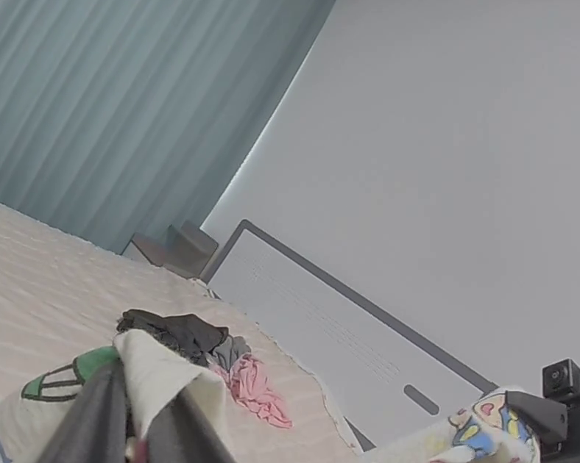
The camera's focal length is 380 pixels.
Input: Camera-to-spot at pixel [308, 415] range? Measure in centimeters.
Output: 129 cm
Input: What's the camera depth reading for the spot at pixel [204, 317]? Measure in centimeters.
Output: 149 cm
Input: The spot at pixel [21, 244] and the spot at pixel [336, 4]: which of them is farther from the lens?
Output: the spot at pixel [336, 4]
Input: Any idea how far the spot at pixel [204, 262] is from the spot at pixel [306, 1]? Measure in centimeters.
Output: 175 cm
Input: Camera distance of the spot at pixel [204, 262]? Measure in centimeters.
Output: 218 cm
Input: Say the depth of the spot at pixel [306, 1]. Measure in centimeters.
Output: 224 cm
